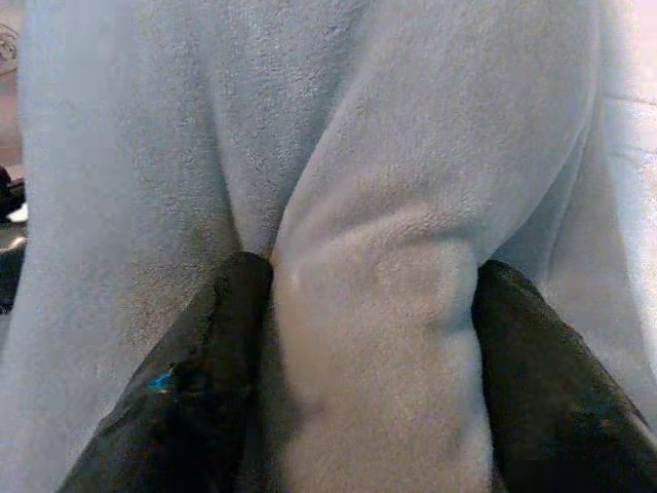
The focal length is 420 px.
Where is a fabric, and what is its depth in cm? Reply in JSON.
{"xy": [382, 146], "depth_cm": 7.9}
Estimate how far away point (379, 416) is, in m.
0.069
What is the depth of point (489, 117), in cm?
7.8
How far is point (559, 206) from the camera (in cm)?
11.1
